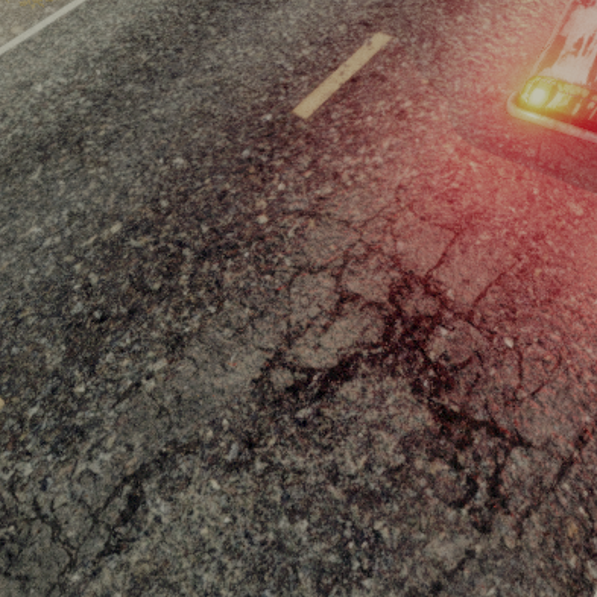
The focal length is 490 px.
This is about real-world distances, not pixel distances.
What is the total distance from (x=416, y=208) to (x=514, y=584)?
2.58m

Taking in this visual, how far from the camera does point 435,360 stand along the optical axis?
3.59 m

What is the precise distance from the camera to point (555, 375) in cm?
360

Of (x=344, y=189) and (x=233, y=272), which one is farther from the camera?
(x=344, y=189)

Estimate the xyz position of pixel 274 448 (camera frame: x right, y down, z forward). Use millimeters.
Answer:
(-181, 960, 3268)

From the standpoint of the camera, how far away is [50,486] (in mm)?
3087

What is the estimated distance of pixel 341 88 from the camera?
4727mm

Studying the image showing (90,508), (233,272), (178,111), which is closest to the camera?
(90,508)

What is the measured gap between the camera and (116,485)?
123 inches

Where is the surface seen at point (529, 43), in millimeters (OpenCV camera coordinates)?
(2332, -2636, 5061)

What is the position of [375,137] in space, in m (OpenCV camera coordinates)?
(0.69, -1.50, 4.46)

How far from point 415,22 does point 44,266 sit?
4558 mm

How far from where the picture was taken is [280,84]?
187 inches

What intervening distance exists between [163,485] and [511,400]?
2352 millimetres

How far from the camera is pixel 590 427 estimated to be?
3480mm

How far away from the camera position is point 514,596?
3.06 metres

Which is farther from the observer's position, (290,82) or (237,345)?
(290,82)

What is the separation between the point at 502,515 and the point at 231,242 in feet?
8.45

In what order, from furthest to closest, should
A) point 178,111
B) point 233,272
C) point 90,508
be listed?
point 178,111 > point 233,272 > point 90,508

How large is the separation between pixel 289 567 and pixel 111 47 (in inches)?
209

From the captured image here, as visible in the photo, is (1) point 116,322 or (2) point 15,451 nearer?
(2) point 15,451

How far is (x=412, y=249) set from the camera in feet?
13.0

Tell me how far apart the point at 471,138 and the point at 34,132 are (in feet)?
13.8
